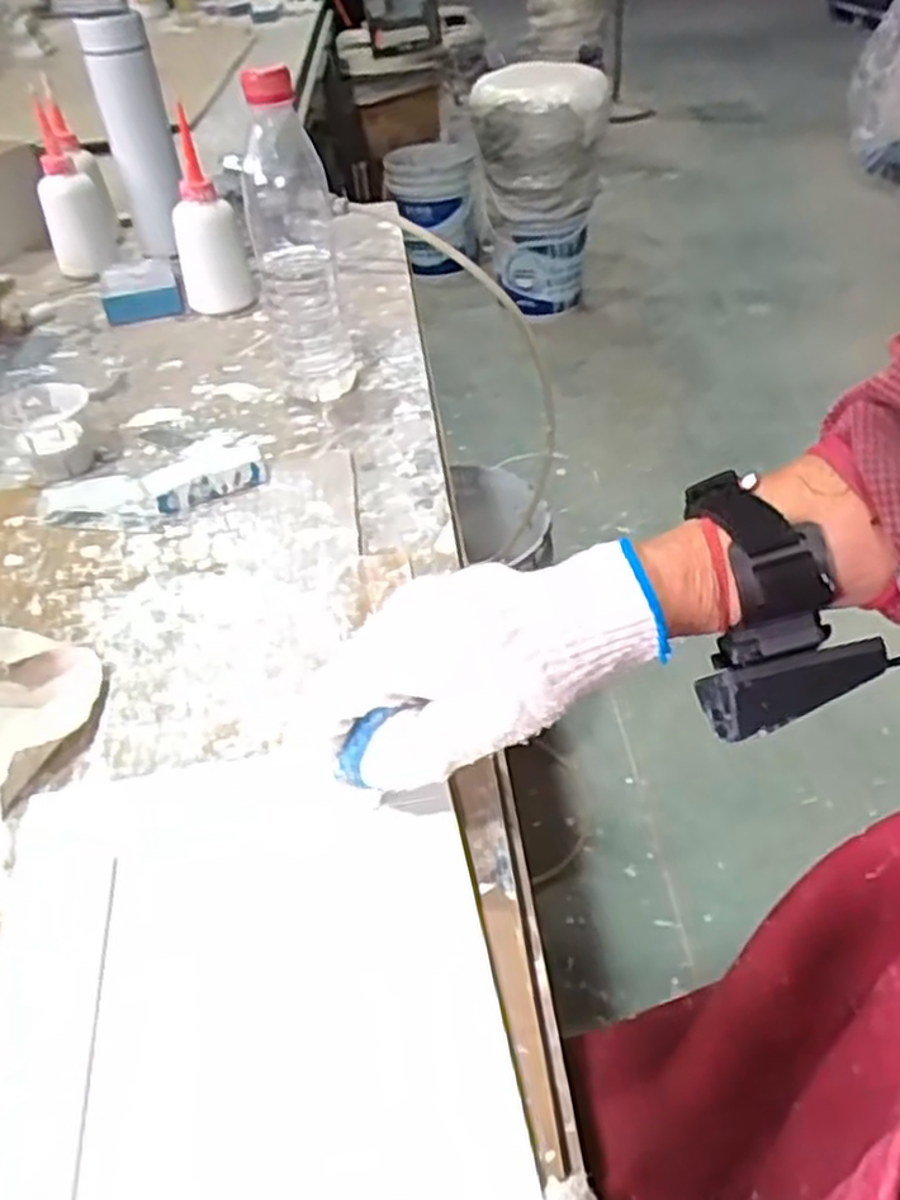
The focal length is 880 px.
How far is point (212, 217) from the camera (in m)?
0.758
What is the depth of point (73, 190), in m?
0.858
